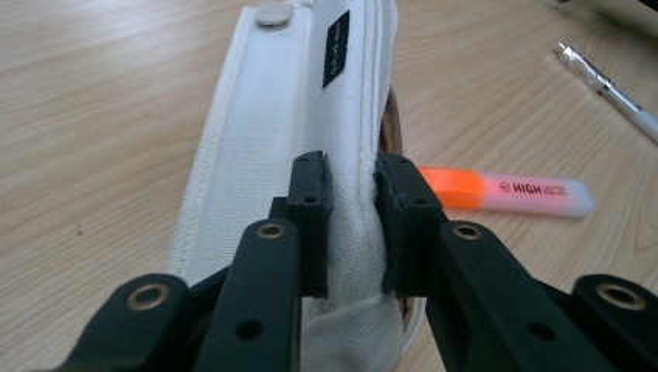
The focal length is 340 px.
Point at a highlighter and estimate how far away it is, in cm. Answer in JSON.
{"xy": [467, 189], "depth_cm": 20.4}
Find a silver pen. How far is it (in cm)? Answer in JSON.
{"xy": [599, 81], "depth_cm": 29.7}
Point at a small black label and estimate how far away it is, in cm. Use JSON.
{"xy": [332, 70], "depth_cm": 14.5}
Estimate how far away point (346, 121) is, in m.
0.122
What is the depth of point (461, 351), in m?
0.067
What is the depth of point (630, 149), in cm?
27.0
